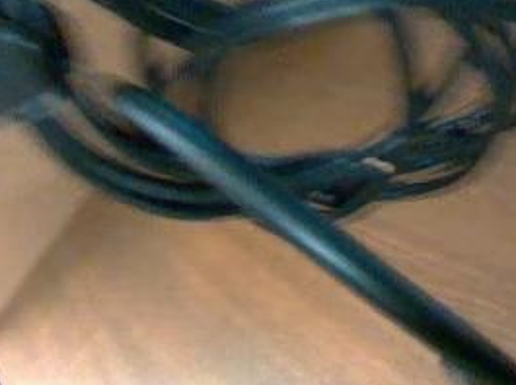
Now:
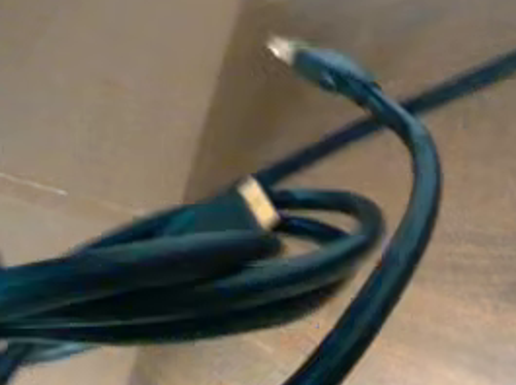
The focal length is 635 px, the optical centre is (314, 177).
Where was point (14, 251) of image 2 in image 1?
out of view
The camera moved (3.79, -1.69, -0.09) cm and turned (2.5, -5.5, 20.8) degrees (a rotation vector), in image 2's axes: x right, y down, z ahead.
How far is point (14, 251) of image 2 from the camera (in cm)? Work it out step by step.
Same point in image 1: out of view, so can't triangulate
Depth by eye: about 86.1 cm
